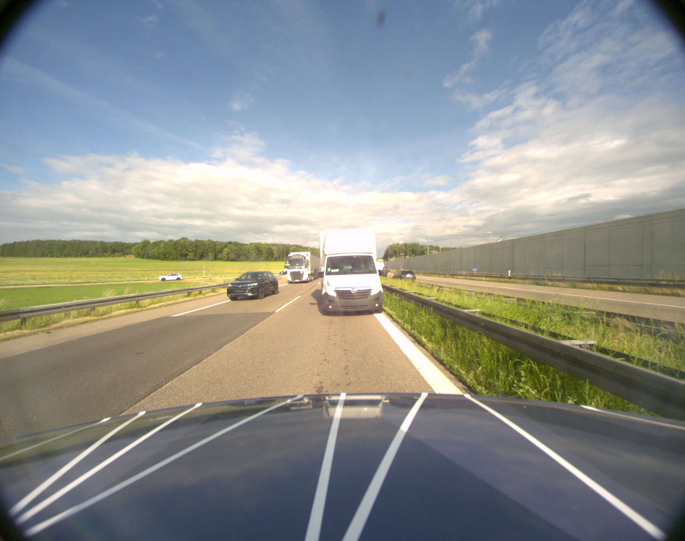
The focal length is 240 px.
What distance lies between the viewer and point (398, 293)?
8.92 metres

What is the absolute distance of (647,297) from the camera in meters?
13.7

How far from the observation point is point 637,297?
13.4 m

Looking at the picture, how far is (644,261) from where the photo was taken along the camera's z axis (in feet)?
64.8

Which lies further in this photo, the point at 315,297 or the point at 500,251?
the point at 500,251

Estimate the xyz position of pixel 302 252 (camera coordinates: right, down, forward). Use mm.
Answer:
(-5327, -2678, 31416)

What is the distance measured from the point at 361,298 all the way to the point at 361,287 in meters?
0.37

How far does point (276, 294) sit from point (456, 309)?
12833mm

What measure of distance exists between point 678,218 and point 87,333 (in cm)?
3455

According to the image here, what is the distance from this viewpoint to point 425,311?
20.0 feet

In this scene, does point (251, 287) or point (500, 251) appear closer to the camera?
point (251, 287)

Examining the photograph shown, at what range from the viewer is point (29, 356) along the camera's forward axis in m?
5.39

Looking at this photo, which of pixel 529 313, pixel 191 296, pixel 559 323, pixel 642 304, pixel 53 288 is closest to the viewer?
pixel 559 323

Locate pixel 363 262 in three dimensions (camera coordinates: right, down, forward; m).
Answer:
(0.81, -0.44, 9.82)

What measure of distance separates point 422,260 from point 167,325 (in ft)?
236

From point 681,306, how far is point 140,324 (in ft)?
70.9

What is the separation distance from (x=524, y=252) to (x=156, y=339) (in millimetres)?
39764

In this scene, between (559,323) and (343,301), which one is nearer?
(559,323)

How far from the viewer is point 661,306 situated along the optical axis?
10347 mm

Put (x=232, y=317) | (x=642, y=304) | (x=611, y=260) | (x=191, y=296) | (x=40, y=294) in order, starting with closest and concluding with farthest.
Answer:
(x=232, y=317) → (x=642, y=304) → (x=191, y=296) → (x=611, y=260) → (x=40, y=294)

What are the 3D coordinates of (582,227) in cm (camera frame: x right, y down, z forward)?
(2449, -472, 2464)

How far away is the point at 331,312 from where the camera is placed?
7.35 metres

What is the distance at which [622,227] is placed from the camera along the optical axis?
21.2m
